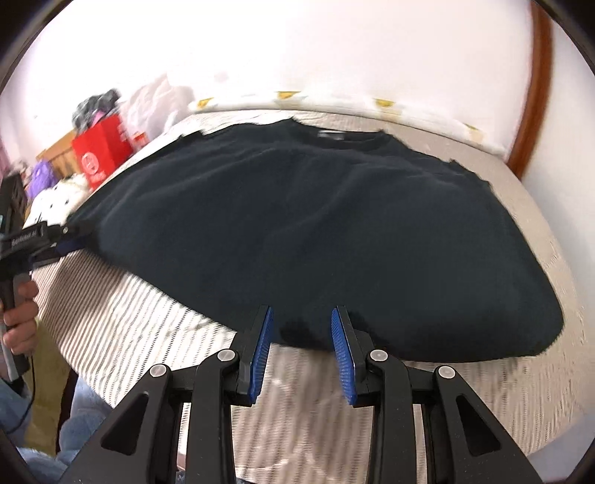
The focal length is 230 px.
Judging by eye, the point at (442,245) is 15.6 cm from the camera.
Checking the point at (430,274) against the point at (359,235), the farther from the camera turns out to be the point at (359,235).
The point at (140,123) has a depth from the camera of 47.2 cm.
Along the camera's viewing axis, the point at (293,127) is 33.4 cm out.
The distance of the point at (161,156) from the point at (242,437) is about 38.0 cm.
Seen from the camera, of the point at (161,156) and the point at (242,437) the further one is the point at (161,156).
